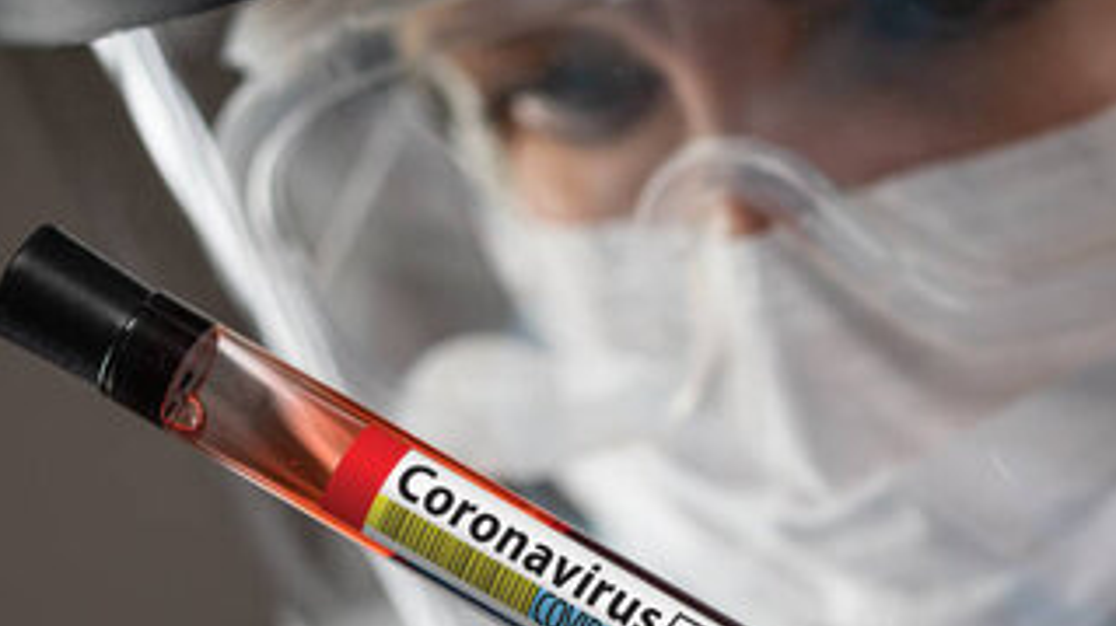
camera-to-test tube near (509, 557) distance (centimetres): 31.2
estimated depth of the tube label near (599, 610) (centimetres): 31.0
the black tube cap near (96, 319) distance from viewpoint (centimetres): 31.6
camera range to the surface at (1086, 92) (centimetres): 36.6
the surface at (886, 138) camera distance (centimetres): 37.9
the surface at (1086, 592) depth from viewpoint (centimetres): 39.7
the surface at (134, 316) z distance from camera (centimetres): 31.7
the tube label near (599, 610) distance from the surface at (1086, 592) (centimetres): 11.1
